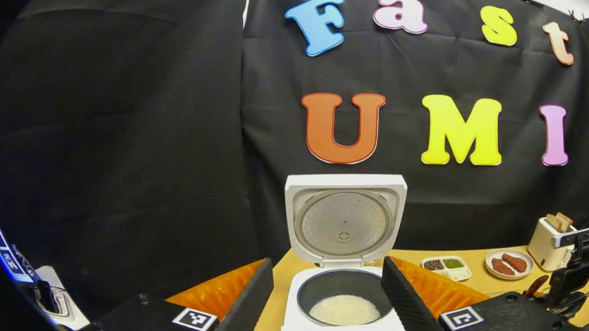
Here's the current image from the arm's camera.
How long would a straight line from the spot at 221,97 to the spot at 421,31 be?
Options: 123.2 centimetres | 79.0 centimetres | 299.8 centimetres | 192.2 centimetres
79.0 centimetres

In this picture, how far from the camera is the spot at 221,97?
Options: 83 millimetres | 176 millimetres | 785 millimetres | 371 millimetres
785 millimetres

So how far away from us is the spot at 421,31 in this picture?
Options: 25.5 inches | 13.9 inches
25.5 inches

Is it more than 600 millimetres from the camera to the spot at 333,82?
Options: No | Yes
Yes

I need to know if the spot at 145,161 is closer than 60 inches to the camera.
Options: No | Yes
Yes

